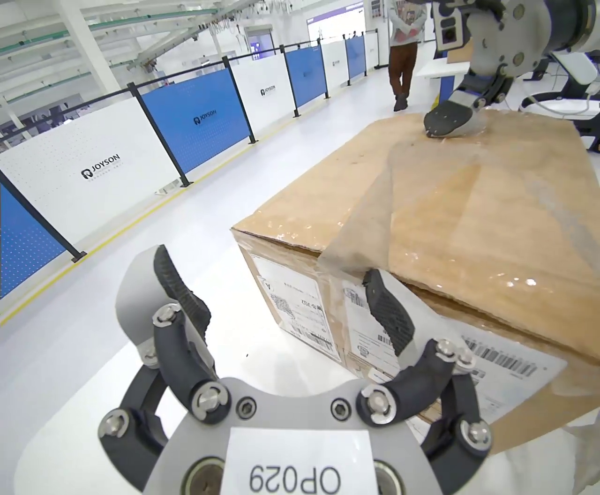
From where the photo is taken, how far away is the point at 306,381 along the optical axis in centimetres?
23.8

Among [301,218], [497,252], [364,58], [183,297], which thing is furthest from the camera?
[364,58]

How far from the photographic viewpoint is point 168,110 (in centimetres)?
251.2

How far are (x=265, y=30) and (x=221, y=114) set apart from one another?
5547 millimetres

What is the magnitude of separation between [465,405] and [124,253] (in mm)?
2401

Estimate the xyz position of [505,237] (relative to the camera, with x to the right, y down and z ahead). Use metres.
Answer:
(0.115, -0.009, 0.114)

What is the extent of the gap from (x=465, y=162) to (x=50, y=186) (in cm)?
287.0

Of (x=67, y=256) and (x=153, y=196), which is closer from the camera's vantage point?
(x=67, y=256)

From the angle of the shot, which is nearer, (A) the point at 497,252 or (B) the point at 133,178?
(A) the point at 497,252

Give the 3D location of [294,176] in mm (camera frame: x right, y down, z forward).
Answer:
(35, -788, 2290)

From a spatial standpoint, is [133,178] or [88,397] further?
[133,178]

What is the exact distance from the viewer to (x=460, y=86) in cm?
22.5

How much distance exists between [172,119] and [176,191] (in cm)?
83.4

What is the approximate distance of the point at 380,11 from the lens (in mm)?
5642

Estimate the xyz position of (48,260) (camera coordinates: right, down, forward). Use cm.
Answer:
(-223.3, 6.9, 190.6)

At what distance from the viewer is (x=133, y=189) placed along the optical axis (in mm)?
2432

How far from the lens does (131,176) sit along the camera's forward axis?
237.6 centimetres

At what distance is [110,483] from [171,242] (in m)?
1.901

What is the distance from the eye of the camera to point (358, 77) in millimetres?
6086

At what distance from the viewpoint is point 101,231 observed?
2.253 metres

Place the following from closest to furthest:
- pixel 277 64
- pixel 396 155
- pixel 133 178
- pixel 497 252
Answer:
pixel 497 252 < pixel 396 155 < pixel 133 178 < pixel 277 64

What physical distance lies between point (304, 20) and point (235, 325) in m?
8.420

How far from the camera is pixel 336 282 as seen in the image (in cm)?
14.1
